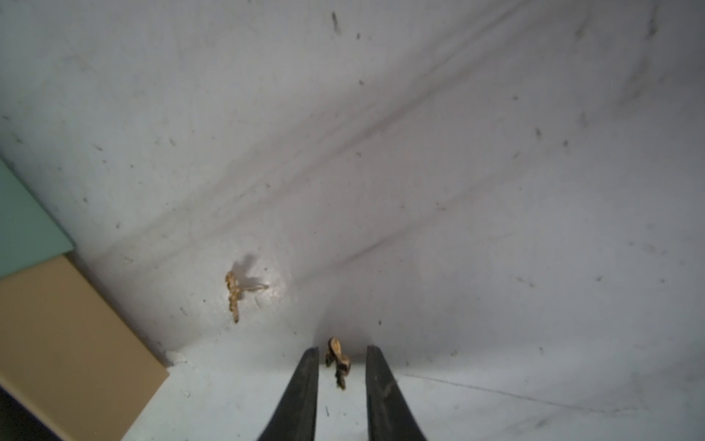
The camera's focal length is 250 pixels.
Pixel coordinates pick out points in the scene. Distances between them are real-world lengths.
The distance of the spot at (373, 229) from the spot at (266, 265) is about 4.0 cm.
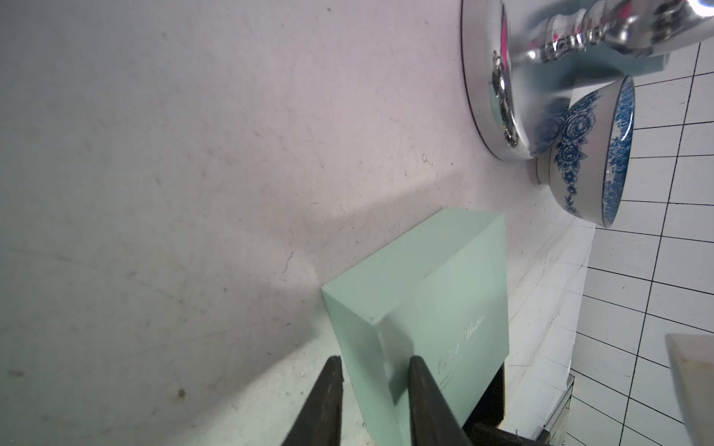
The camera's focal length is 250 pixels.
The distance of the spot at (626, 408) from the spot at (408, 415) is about 73.5 cm.
